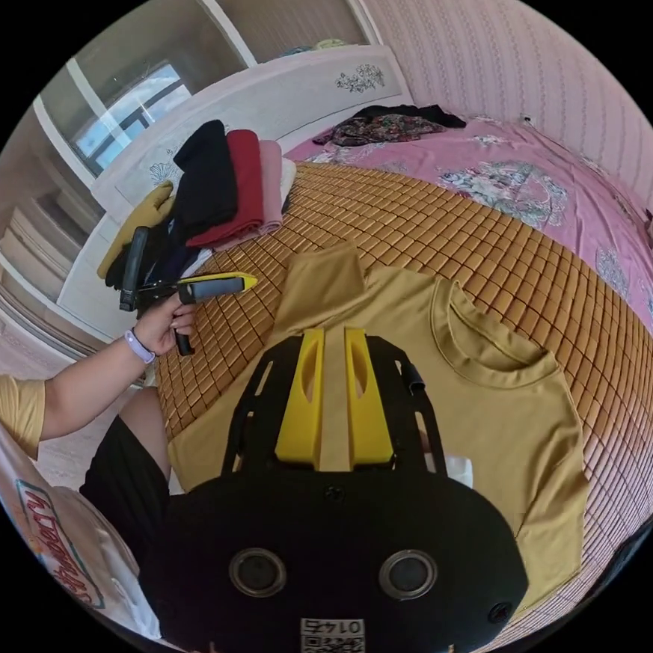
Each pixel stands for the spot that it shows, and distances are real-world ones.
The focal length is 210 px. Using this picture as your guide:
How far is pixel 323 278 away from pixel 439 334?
218 mm

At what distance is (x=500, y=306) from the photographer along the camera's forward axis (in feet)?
0.790

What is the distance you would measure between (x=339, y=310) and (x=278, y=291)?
0.458ft

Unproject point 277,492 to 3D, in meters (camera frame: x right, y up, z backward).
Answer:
(-0.013, -0.043, -0.044)

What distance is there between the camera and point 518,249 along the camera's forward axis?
26.2 cm

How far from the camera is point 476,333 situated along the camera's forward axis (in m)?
0.240

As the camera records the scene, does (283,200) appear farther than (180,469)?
Yes

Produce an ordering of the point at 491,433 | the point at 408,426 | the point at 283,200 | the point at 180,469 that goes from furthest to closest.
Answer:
the point at 283,200 > the point at 180,469 > the point at 491,433 > the point at 408,426

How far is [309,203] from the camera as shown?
0.526 metres

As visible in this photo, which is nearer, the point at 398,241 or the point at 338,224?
the point at 398,241

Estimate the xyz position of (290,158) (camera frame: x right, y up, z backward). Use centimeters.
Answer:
(-18.2, 80.6, -81.6)

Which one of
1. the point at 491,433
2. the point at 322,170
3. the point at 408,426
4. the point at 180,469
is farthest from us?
the point at 322,170

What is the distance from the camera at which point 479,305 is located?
25.4cm

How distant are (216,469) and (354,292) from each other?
0.375 metres

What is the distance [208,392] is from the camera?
348 mm

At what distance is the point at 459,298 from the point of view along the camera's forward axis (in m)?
0.270

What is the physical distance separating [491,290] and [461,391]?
16.3cm

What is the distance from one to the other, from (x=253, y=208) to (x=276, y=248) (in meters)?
0.121

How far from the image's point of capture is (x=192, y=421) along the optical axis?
1.095 feet

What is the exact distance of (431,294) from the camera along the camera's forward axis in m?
0.288

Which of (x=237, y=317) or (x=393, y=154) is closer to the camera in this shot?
(x=237, y=317)

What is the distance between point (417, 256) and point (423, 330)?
0.140 metres

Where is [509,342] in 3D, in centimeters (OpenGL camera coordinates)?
(24.5, -2.1, -21.6)
